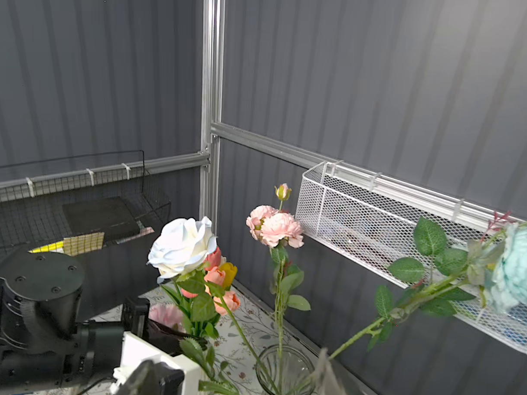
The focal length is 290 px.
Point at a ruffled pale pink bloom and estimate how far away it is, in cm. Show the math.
Pixel: (280, 227)
Opposite edges: (260, 230), (302, 230)
Span in the image = 302 − 260 = 42 px
True span ≈ 7.3 cm
Distance from the camera = focal length × true span ÷ span in the image = 290 × 7.3 ÷ 42 = 50.4 cm
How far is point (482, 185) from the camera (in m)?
0.458
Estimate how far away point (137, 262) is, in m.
0.907
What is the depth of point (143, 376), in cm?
8.5
